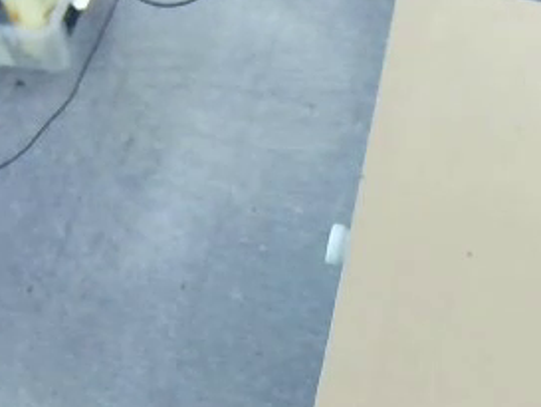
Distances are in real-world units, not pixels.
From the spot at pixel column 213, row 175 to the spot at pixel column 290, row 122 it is 0.21 m.
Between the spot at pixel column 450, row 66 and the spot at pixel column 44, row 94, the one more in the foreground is the spot at pixel column 450, row 66.
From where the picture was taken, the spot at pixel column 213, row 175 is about 1.52 m away.
